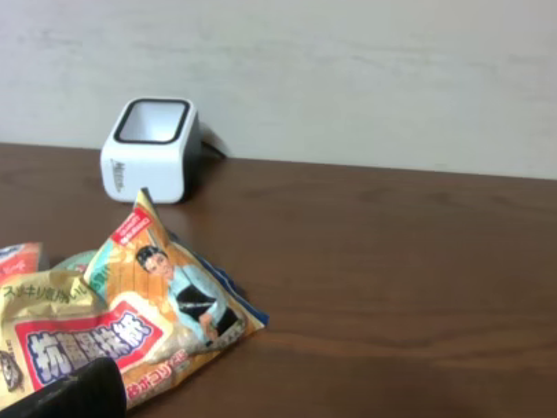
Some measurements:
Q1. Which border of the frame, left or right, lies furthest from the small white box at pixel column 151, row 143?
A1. Right.

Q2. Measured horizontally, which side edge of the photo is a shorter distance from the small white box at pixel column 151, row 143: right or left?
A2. Left.

